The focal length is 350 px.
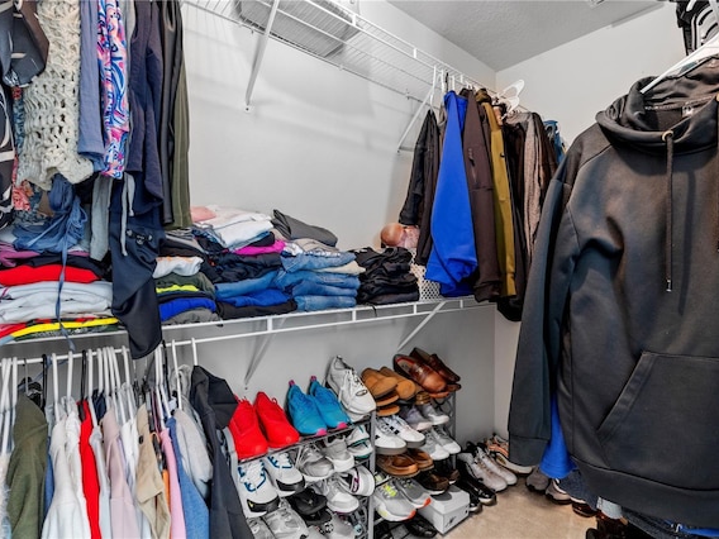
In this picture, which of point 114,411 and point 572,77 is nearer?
point 114,411

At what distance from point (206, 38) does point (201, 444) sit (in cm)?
136

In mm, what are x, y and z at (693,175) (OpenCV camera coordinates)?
(673, -190, 686)

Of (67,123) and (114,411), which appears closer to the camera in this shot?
(67,123)

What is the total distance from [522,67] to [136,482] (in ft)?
9.11

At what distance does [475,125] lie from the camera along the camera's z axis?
1397 millimetres

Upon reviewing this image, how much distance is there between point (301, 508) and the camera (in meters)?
1.26

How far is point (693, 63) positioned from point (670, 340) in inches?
24.3

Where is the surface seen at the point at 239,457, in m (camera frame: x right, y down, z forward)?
(-0.37, 0.59, 1.10)

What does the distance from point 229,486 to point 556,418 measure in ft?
2.62

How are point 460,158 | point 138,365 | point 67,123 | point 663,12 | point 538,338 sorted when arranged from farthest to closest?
point 663,12
point 460,158
point 138,365
point 538,338
point 67,123

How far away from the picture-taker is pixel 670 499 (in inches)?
25.3

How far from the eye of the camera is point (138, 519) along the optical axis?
0.75m

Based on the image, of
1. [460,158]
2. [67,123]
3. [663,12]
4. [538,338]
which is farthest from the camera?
[663,12]

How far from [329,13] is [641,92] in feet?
3.22

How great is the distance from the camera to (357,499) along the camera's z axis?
1367 millimetres

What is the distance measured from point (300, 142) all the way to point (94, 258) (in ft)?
3.06

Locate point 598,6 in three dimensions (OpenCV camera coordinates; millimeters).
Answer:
(1238, -1359, 1774)

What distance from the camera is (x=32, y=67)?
1.95ft

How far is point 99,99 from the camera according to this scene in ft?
2.18

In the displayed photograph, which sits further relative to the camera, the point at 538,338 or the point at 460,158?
the point at 460,158

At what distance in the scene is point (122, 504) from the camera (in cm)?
73

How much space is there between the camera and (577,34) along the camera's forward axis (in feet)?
6.48
